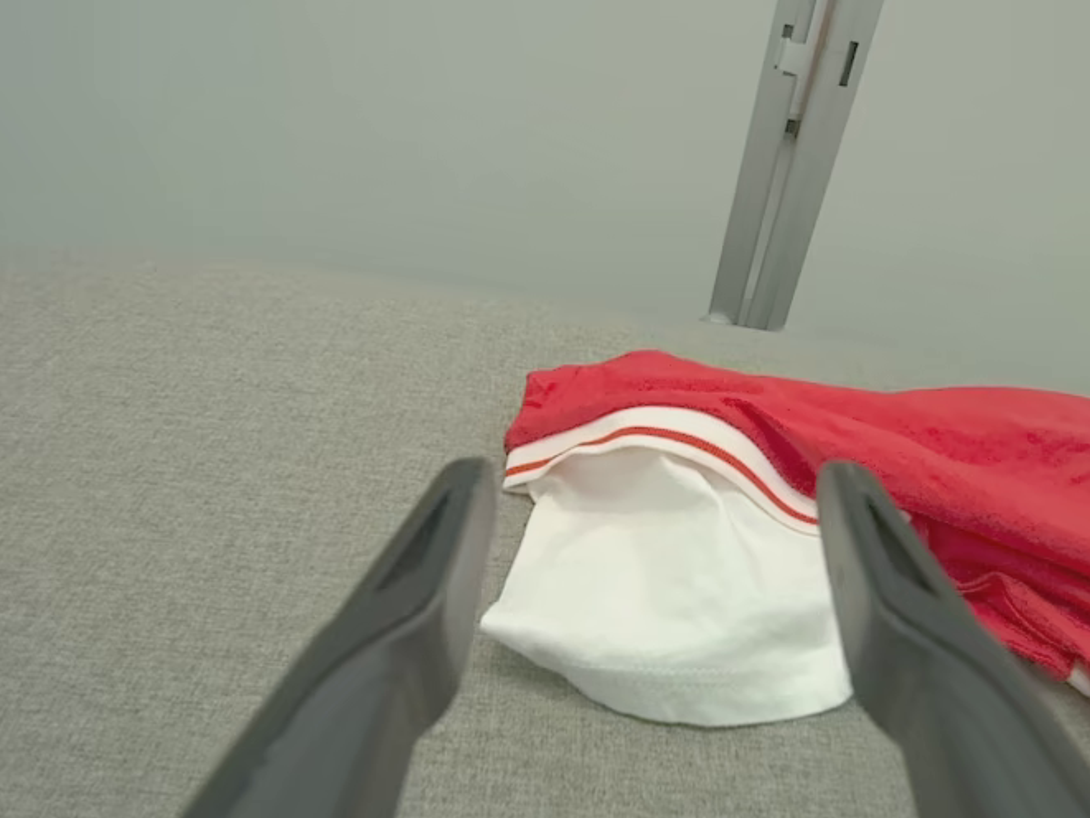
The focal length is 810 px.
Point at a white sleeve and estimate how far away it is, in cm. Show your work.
Pixel: (663, 601)
Endpoints: (659, 723), (691, 411)
Size in pixels = sqrt((691 - 659)^2 + (723 - 411)^2) = 314 px
Physical size ≈ 9.5 cm
Depth = focal length * physical size / size in pixels = 810 * 9.5 / 314 = 24.5 cm
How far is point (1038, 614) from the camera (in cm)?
25.3
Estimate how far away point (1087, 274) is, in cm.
77.1
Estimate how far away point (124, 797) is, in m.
0.18
